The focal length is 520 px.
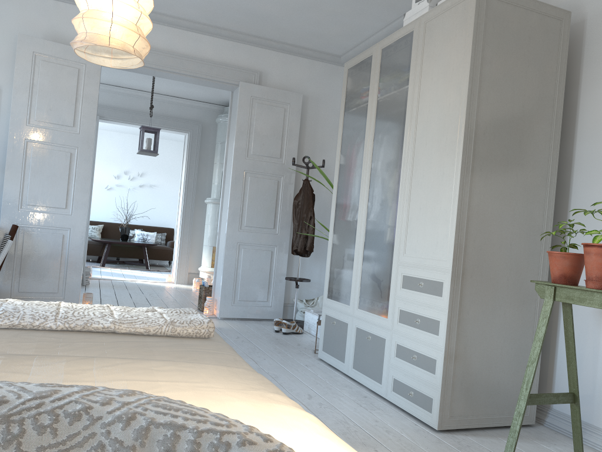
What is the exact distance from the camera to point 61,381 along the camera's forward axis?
834mm

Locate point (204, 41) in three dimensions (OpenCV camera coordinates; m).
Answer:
(-0.93, -1.88, 5.06)

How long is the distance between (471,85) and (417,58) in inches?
21.0

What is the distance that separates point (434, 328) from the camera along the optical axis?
2.59 metres

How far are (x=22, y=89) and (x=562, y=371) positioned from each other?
4.47 metres

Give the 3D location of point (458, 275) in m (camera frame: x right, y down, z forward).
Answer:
(0.76, 0.19, 2.51)

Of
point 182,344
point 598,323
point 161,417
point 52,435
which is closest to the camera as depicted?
point 52,435

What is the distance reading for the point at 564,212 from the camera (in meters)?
2.82

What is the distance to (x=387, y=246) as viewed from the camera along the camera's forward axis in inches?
212

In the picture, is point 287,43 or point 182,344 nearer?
point 182,344

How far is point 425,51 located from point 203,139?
5703 mm

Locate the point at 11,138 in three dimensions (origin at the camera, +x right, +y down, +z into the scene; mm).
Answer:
(-2404, -804, 4328)

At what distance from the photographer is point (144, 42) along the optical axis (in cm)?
231

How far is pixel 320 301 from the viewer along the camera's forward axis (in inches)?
210

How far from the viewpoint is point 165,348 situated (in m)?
1.38

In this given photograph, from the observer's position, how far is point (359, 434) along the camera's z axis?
2.38 meters

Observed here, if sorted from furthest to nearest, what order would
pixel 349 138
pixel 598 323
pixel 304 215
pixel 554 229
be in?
pixel 349 138, pixel 304 215, pixel 554 229, pixel 598 323

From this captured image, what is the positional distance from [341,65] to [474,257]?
363 cm

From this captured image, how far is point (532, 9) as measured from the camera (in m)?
2.64

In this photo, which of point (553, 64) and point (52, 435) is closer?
point (52, 435)

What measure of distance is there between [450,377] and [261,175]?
10.5 ft

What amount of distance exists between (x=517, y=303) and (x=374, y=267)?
2.88m

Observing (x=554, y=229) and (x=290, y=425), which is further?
(x=554, y=229)
